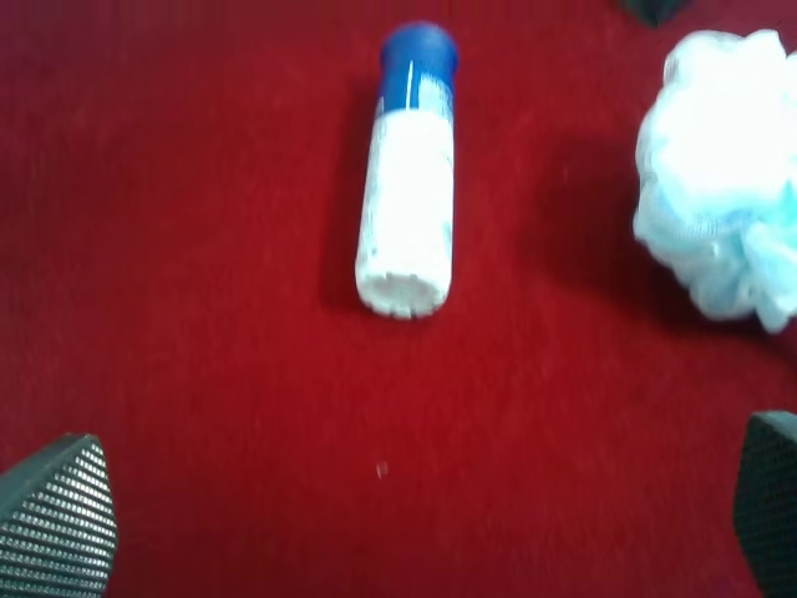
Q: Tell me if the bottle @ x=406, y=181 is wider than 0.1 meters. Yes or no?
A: no
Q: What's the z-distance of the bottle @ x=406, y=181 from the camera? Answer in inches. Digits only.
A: 15.7
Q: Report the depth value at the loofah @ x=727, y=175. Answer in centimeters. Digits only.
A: 35.2
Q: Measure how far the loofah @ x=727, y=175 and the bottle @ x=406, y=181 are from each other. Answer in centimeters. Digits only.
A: 15.5
